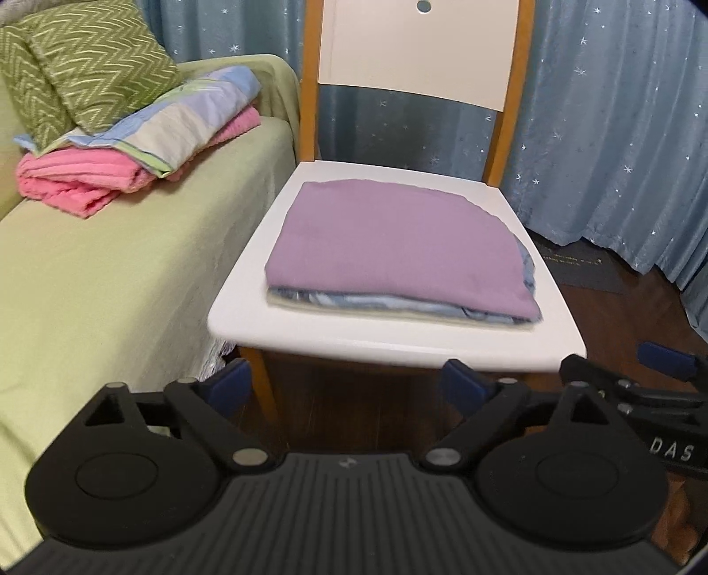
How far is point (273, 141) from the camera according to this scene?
68.5 centimetres

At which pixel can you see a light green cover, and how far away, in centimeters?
(111,274), 35.2 centimeters

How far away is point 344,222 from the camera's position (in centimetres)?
32.3

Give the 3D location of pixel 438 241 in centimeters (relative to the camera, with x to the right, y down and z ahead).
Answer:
(9.2, -4.9, 31.2)

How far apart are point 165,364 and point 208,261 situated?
172 millimetres

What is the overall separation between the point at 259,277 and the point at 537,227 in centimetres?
114.6

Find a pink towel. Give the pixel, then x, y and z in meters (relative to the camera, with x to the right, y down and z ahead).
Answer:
[84, 177], at (-0.418, -0.182, 0.379)

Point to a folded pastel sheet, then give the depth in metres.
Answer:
[177, 120], 0.464 metres

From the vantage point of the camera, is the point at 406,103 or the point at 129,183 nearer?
the point at 129,183

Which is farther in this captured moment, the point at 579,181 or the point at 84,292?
the point at 579,181

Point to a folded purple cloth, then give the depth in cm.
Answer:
(398, 248), 30.1 cm

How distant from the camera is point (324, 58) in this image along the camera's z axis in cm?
42.9

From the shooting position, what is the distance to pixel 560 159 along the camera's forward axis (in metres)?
0.89

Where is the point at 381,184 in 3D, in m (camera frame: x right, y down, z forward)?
(0.044, -0.130, 0.386)

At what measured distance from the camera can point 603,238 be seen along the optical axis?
1.09 metres

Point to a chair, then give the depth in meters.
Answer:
(390, 345), 0.292 meters

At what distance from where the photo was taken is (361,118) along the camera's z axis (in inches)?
36.01

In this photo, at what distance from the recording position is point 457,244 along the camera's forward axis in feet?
1.02

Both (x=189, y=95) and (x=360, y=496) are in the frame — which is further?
(x=189, y=95)

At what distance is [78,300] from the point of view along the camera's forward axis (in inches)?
12.57

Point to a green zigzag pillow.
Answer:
(89, 62)

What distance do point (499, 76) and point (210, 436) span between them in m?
0.59

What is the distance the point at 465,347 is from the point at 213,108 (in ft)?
1.99
